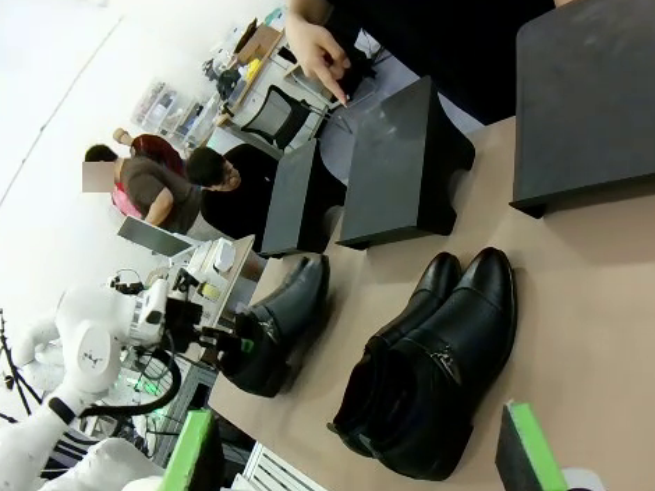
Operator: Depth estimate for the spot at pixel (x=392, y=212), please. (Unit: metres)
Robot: The spot at pixel (x=392, y=212) sits about 0.730 metres away.
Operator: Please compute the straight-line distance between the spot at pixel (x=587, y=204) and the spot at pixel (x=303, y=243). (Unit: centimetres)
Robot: Approximately 62.9 centimetres.
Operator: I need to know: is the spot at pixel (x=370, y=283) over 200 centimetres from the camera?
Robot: No
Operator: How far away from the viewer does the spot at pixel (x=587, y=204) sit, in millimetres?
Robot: Depth: 503 millimetres.
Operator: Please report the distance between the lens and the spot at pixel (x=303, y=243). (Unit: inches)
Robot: Roughly 40.7 inches.
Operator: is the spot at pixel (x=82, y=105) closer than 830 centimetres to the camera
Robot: Yes
